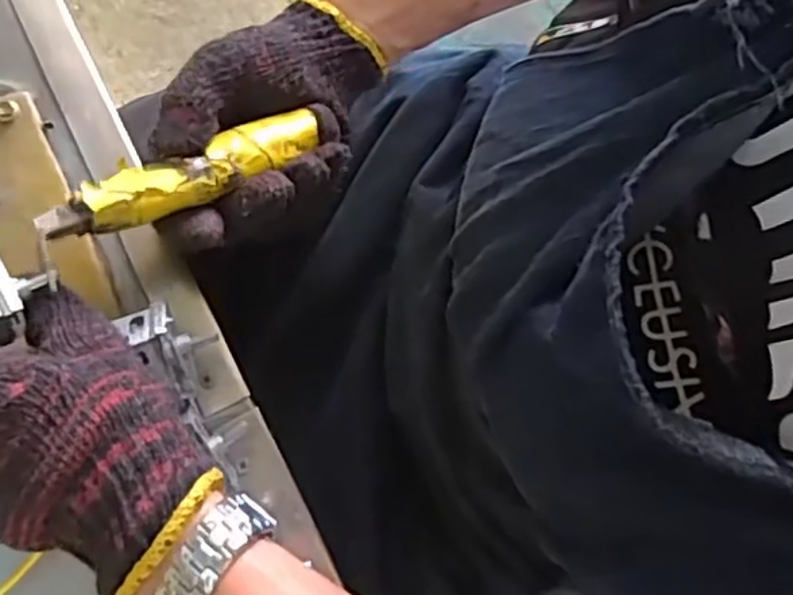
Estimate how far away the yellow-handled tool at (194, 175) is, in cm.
35.5
